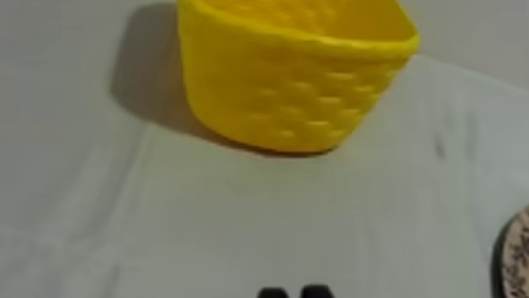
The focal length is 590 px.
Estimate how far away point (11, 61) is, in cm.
48.7
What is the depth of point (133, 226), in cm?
37.8
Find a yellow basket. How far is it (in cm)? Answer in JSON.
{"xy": [293, 43], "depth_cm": 38.9}
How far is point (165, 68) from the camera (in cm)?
53.3
